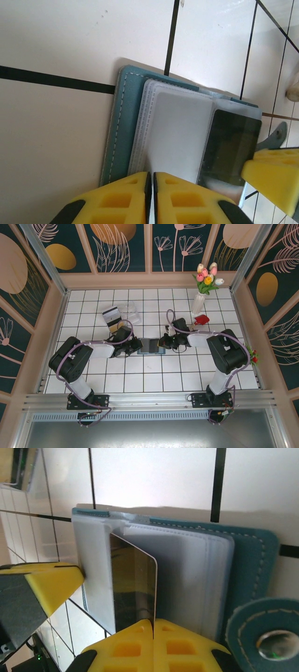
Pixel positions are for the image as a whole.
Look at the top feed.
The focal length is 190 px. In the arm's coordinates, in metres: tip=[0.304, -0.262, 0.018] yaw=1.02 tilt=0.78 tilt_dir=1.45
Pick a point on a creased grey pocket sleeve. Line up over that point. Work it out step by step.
Creased grey pocket sleeve: at (180, 126)
Spot straight below the gripper: (138, 172)
Error right in the picture ≈ 0.020 m
Error up in the picture ≈ 0.024 m
Picture right, in the arm's axes = (cos(yaw), sin(yaw)) = (cos(1.02), sin(1.02)) = (0.523, 0.852)
Picture up, in the arm's axes = (-sin(yaw), cos(yaw)) = (-0.852, 0.523)
Move = error right × picture right + error up × picture up = 0.020 × (0.523, 0.852) + 0.024 × (-0.852, 0.523) = (-0.010, 0.030) m
Goal = tip + move = (0.304, -0.262) + (-0.010, 0.030) = (0.294, -0.232) m
Length of the move = √((-0.010)² + 0.030²) = 0.032 m
Already lined up (within 0.02 m)? 0.032 ≥ 0.02, so no
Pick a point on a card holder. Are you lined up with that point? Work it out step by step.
Card holder: at (122, 121)
Spot straight below the gripper: (138, 172)
Error right in the picture ≈ -0.012 m
Error up in the picture ≈ 0.030 m
Picture right, in the arm's axes = (cos(yaw), sin(yaw)) = (cos(1.02), sin(1.02)) = (0.523, 0.852)
Picture up, in the arm's axes = (-sin(yaw), cos(yaw)) = (-0.852, 0.523)
Move = error right × picture right + error up × picture up = -0.012 × (0.523, 0.852) + 0.030 × (-0.852, 0.523) = (-0.032, 0.005) m
Goal = tip + move = (0.304, -0.262) + (-0.032, 0.005) = (0.272, -0.257) m
Length of the move = √((-0.032)² + 0.005²) = 0.032 m
Lined up (within 0.02 m)? 0.032 ≥ 0.02, so no
